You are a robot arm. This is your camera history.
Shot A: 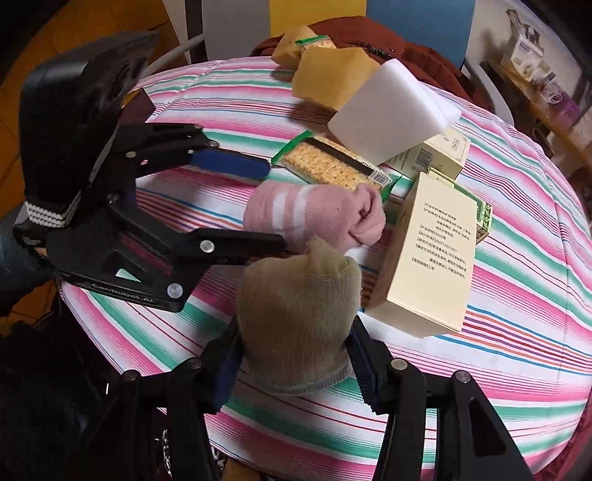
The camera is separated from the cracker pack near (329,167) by 0.196 metres.
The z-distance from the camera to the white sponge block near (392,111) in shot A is 0.132 metres.
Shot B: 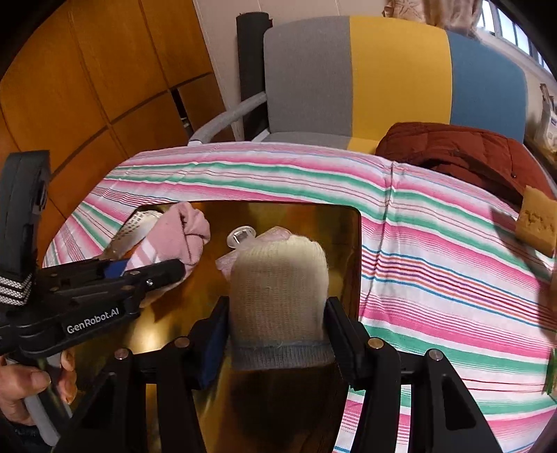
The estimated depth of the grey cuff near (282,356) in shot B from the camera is 0.094 metres.
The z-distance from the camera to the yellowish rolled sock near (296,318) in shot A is 0.094 metres.
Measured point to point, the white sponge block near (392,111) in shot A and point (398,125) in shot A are 0.012 metres apart.
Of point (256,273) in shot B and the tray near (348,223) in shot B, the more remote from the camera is the tray near (348,223) in shot B.
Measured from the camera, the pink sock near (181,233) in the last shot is 0.163 metres away.
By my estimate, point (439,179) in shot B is 0.242 metres from the camera.
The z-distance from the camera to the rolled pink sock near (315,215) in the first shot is 0.151 metres.
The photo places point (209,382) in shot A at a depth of 0.069 metres.
